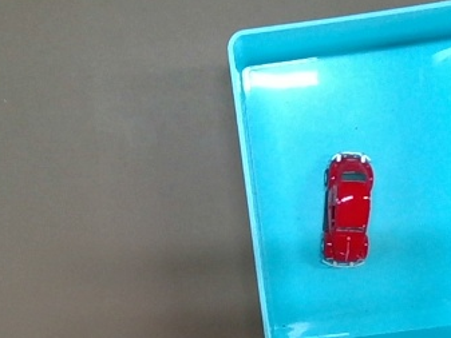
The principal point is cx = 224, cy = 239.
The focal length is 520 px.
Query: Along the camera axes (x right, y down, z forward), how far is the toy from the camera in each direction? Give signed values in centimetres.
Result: 11.9, -3.1, 50.0
